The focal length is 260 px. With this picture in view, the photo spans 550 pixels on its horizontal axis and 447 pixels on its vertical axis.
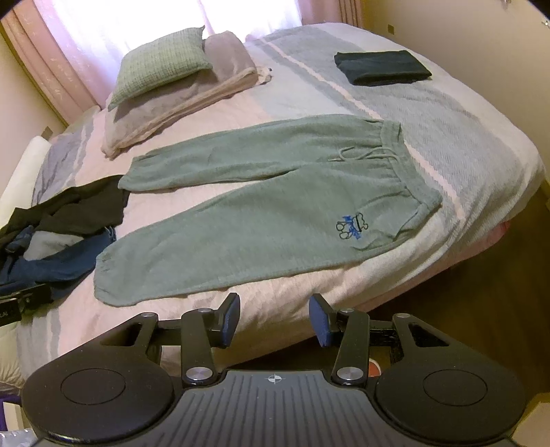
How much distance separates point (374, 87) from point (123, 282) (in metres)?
0.937

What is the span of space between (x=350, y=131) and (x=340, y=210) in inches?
9.14

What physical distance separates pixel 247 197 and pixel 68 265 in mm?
628

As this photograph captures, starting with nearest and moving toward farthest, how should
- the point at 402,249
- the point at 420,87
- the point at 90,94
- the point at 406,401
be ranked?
the point at 406,401
the point at 402,249
the point at 420,87
the point at 90,94

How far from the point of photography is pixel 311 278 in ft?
1.494

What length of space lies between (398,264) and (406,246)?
0.135ft

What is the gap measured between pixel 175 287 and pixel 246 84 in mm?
742

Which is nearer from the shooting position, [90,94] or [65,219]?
[65,219]

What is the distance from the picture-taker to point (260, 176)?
58.2 cm

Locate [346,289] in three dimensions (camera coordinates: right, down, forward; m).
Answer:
(0.129, 0.098, 0.442)

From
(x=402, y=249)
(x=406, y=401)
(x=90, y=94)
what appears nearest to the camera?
(x=406, y=401)

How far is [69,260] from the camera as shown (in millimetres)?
628

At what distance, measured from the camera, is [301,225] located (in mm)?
508

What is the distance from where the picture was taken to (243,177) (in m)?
0.598

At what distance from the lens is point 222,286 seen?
48.1cm

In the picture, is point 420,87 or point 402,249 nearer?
point 402,249

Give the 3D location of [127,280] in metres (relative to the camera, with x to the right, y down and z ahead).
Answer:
(-0.363, 0.111, 0.553)

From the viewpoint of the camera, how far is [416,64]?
634 millimetres

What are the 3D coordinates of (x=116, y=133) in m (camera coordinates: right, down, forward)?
(-0.598, -0.382, 0.781)

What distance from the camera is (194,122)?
2.631 ft

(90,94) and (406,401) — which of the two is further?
(90,94)

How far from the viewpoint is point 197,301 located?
49.0 cm

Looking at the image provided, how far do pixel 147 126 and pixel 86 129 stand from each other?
0.695m
